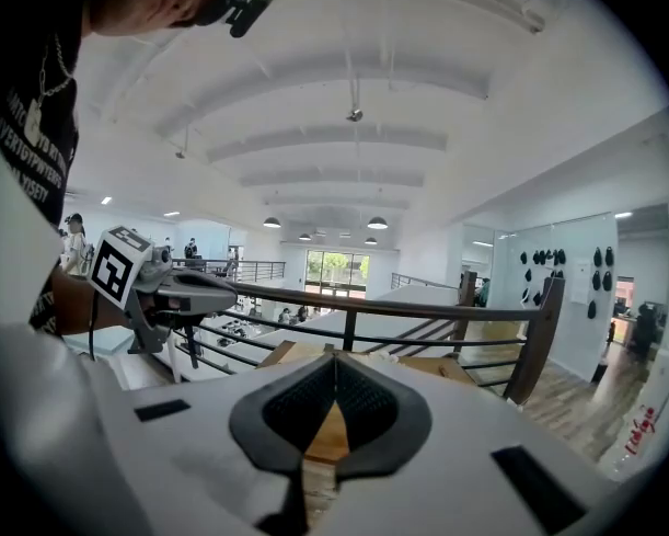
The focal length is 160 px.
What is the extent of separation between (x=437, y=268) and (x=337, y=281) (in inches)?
161.96

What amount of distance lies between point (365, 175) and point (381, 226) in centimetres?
153.0

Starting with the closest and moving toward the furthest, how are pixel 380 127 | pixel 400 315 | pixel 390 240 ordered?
1. pixel 400 315
2. pixel 380 127
3. pixel 390 240

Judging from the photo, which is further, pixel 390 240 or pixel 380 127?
pixel 390 240

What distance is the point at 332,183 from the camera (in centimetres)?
459.6

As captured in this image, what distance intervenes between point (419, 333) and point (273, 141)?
464.9 centimetres

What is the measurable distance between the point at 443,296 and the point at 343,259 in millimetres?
4801

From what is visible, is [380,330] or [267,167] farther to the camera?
[267,167]

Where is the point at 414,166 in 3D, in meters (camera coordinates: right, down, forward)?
(1.956, -2.529, 3.472)

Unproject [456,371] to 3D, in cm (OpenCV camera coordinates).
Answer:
(60.2, 51.3, 62.7)

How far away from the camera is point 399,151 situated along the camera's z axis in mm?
3082

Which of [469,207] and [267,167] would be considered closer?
[469,207]

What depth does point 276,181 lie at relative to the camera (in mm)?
4517

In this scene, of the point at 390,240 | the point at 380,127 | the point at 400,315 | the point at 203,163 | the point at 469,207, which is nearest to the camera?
the point at 400,315

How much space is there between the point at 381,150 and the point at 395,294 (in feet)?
10.19

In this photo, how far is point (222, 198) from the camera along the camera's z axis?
4437mm

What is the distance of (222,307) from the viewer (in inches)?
7.73

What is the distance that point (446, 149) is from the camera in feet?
8.28

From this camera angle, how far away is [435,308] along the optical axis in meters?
0.84

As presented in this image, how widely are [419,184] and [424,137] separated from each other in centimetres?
161.9

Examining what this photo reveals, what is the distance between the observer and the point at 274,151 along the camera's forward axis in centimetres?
341.8

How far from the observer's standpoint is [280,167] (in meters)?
4.09

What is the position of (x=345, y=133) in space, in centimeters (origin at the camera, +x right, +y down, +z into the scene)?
(20.1, -270.1, 278.7)
